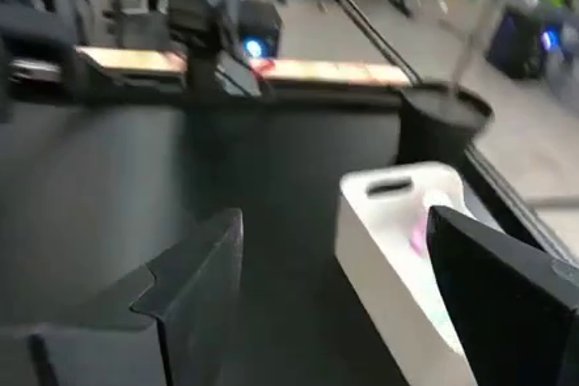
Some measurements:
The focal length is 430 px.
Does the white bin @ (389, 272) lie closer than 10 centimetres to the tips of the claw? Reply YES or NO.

NO

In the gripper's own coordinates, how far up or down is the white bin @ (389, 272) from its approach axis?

14.7 centimetres down

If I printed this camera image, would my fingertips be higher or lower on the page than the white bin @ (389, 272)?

higher

